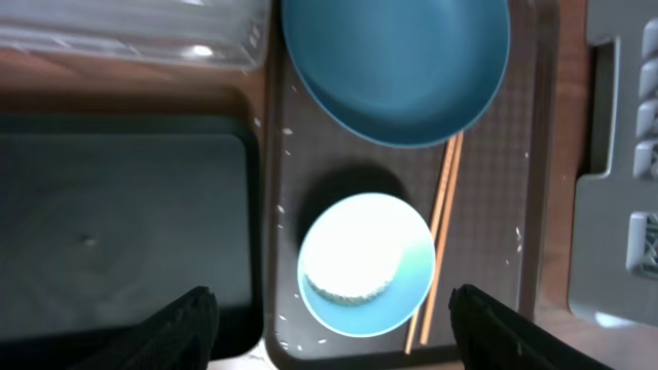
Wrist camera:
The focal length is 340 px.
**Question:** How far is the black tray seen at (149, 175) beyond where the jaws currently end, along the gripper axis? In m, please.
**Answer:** 0.17 m

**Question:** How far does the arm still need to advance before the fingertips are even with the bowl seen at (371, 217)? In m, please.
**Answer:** 0.19 m

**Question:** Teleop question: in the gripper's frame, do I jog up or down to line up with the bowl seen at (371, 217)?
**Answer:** Down

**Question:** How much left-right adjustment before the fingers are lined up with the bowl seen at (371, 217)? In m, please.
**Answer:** Right 0.04 m

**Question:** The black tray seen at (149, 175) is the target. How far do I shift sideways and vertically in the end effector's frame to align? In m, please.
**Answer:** Left 0.15 m, down 0.04 m

